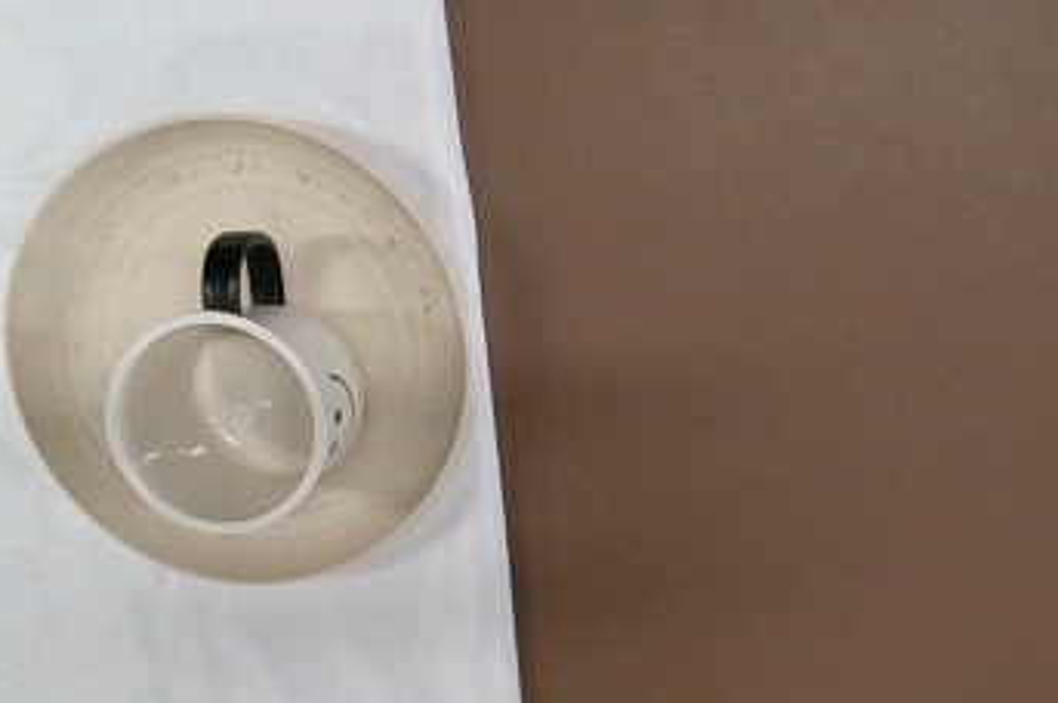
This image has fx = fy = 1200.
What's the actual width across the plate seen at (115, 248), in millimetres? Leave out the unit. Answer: 222
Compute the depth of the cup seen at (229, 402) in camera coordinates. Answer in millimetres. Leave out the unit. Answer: 593
